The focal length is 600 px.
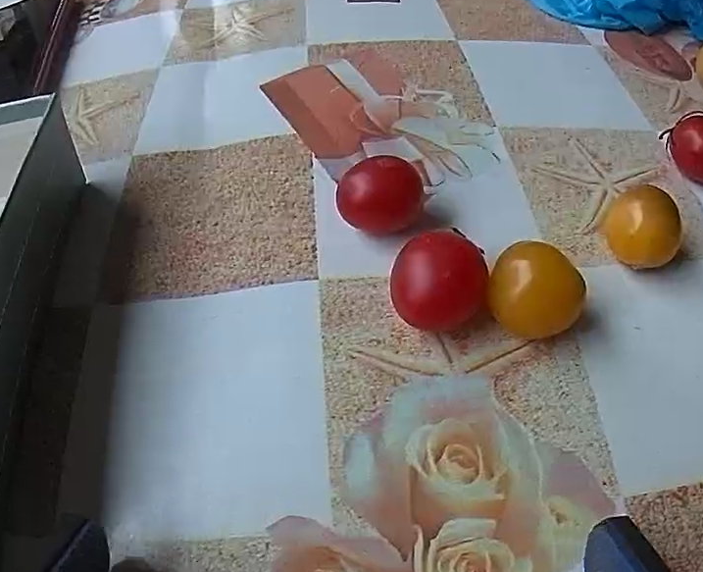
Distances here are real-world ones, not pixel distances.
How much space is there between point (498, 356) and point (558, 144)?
3.64 inches

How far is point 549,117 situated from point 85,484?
0.19 meters

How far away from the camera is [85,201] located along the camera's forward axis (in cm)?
18.7

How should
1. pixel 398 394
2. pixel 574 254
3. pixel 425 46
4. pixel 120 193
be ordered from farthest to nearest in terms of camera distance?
pixel 425 46, pixel 120 193, pixel 574 254, pixel 398 394

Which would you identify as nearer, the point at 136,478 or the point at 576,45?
the point at 136,478

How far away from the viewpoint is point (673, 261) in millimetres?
161

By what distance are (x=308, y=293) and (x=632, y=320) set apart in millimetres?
86

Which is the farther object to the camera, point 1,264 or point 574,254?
point 574,254

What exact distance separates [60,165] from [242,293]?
73 millimetres

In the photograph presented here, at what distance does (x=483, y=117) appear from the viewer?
0.21m

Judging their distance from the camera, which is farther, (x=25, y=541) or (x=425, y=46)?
(x=425, y=46)

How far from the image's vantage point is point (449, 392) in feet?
0.45

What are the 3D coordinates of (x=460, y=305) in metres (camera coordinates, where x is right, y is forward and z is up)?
(0.025, 0.136, -0.004)

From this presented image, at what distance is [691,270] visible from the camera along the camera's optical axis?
0.16 m

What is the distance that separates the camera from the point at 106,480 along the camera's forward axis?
124 mm

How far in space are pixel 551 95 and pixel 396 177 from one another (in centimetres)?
9.9

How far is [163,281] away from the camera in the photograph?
16.2 cm

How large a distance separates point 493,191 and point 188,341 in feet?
0.33

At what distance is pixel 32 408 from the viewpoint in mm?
136

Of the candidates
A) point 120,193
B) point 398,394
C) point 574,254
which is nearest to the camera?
point 398,394

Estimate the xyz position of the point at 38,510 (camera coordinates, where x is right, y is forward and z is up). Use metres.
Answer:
(-0.072, 0.118, -0.050)

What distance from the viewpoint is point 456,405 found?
0.13 metres

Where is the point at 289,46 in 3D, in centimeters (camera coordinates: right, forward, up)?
(-2.6, 24.6, 10.3)
